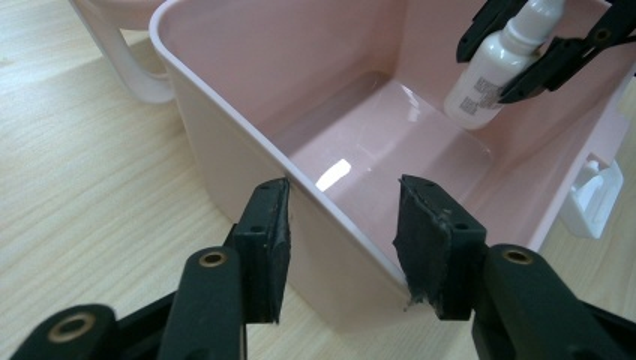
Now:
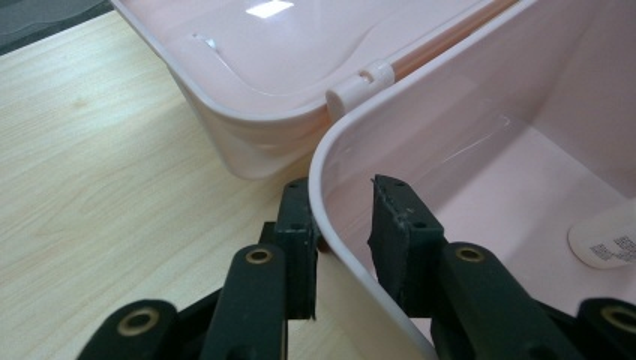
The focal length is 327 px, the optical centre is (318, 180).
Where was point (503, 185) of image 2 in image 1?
[382, 124]
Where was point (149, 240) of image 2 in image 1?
[76, 170]
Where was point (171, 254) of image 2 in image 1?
[97, 179]
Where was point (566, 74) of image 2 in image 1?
[418, 35]
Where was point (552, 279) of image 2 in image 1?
hidden
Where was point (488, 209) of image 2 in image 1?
[370, 141]
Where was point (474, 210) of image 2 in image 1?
[359, 142]
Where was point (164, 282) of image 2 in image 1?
[90, 201]
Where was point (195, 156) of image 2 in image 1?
[121, 105]
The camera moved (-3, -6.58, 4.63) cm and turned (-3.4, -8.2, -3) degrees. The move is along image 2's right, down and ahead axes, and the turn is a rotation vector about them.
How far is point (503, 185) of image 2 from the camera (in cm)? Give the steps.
Same point in image 1: (382, 124)
Lens distortion: small
Without the rotation = (382, 124) rotated by (3.4, 8.2, 3) degrees = (437, 106)
Disparity in y = 106 - 185 = -79 px
Pixels from centre = 106 - 180 = -74 px
Depth = (focal length × move down - pixels from centre × move ahead) / disparity = (327 × (-6.58) - (-74) × 4.63) / (-79) = (-2151.66 - (-342.62)) / (-79) = -1809.04 / (-79) = 22.9 cm
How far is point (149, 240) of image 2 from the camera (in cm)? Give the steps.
Same point in image 1: (76, 170)
Lens distortion: small
Without the rotation = (76, 170) rotated by (3.4, 8.2, 3) degrees = (142, 142)
Disparity in y = 142 - 240 = -98 px
Pixels from centre = 142 - 180 = -38 px
Depth = (focal length × move down - pixels from centre × move ahead) / disparity = (327 × (-6.58) - (-38) × 4.63) / (-98) = (-2151.66 - (-175.94)) / (-98) = -1975.72 / (-98) = 20.2 cm
